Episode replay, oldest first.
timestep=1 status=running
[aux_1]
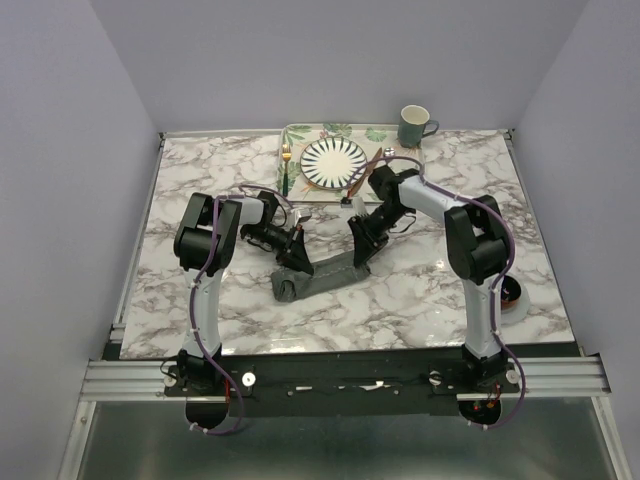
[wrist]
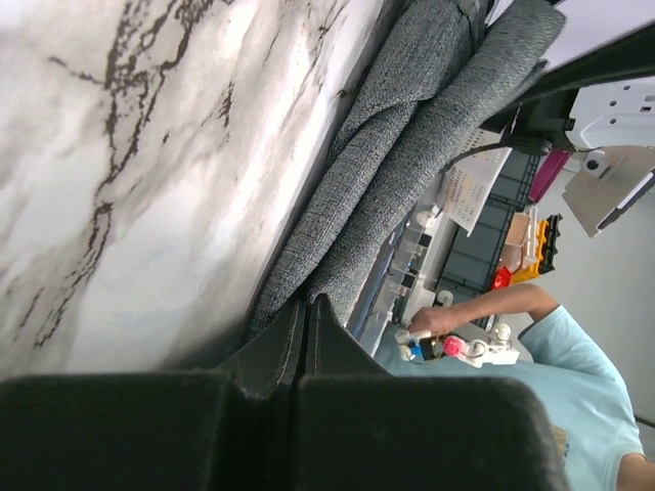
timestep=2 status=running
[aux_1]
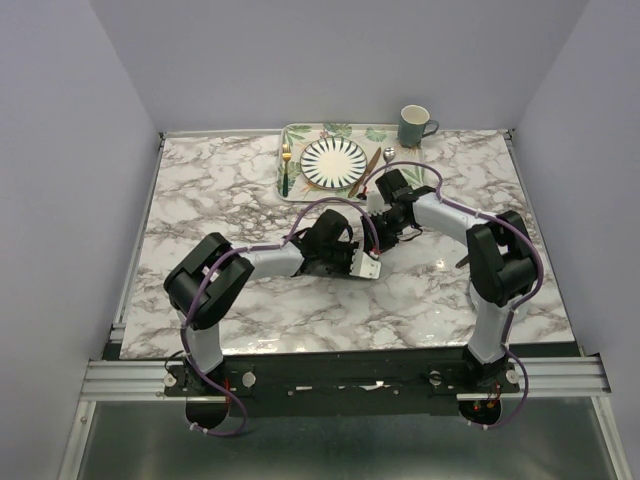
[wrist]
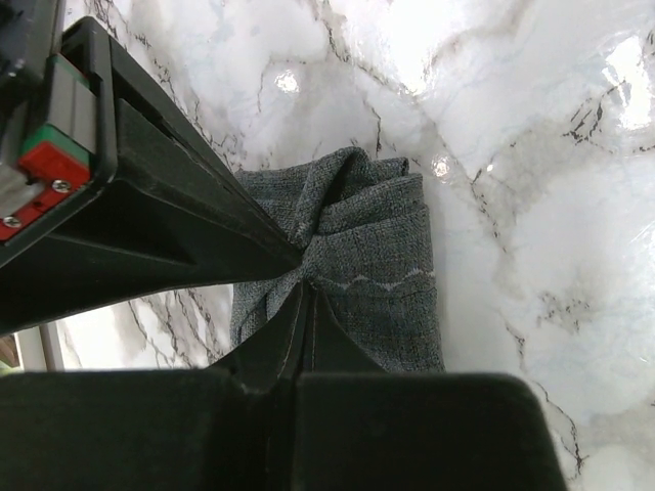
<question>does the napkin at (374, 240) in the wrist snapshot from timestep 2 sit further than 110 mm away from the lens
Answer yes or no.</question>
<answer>yes</answer>
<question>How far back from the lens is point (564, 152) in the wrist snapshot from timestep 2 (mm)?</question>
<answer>129 mm</answer>
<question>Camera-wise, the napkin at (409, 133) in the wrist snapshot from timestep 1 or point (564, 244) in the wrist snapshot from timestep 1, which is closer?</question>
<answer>the napkin at (409, 133) in the wrist snapshot from timestep 1</answer>
